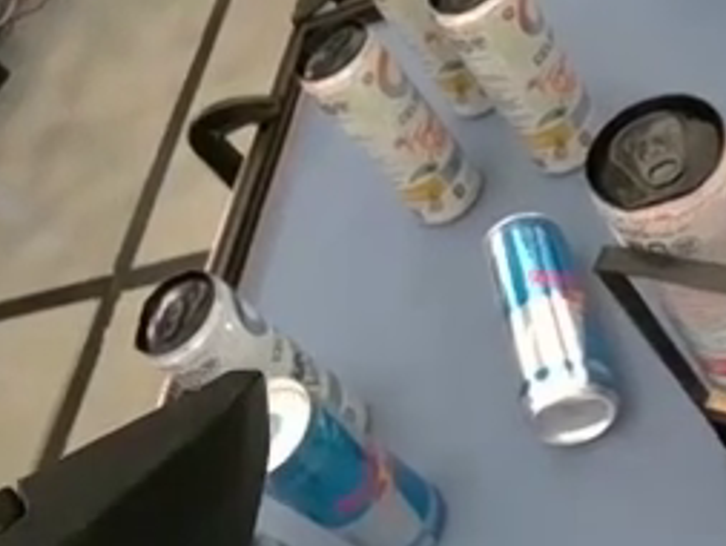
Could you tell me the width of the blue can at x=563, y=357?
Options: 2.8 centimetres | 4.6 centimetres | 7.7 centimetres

4.6 centimetres

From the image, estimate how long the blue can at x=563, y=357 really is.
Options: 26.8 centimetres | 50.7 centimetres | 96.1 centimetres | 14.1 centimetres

14.1 centimetres

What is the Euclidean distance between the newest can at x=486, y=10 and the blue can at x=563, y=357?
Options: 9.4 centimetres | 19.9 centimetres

19.9 centimetres

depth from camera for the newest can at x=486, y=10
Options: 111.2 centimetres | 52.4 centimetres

52.4 centimetres

